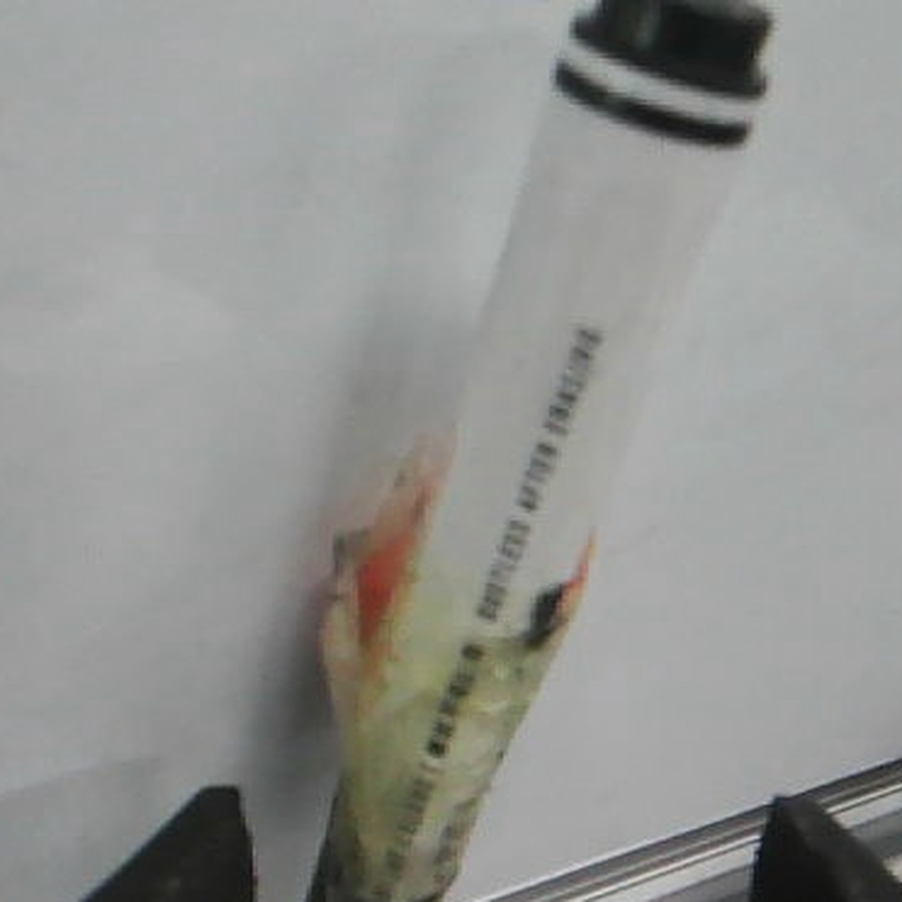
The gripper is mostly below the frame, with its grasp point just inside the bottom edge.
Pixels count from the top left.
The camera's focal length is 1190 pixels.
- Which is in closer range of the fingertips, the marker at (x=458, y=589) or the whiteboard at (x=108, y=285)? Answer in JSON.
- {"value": "marker"}
